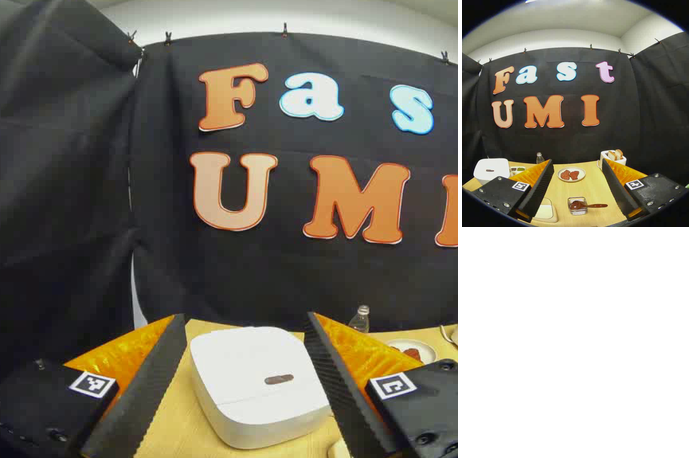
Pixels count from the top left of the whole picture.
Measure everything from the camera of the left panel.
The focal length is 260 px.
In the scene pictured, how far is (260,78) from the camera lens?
0.831m

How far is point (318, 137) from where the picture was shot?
79.7 centimetres

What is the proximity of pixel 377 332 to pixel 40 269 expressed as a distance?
3.800ft

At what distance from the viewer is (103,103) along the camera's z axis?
772 millimetres

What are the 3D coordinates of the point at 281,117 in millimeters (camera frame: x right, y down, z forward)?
(184, -462, 828)

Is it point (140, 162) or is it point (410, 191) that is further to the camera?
point (140, 162)

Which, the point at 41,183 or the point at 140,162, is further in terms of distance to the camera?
the point at 140,162

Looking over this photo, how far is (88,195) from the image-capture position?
773mm

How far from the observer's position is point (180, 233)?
1049 mm

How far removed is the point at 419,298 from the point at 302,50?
1.202 meters

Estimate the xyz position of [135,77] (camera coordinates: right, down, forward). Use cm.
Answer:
(-45.0, -78.7, 93.3)

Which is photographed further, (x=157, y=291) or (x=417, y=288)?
(x=157, y=291)

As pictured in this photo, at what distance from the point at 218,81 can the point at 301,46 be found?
15.45 inches

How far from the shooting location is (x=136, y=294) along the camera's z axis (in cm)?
109.1

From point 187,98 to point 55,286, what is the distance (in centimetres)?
93.5

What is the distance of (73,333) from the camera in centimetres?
67.4

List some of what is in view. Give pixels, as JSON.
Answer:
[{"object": "small brown button", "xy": [278, 380]}]

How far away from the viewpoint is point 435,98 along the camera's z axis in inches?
24.69
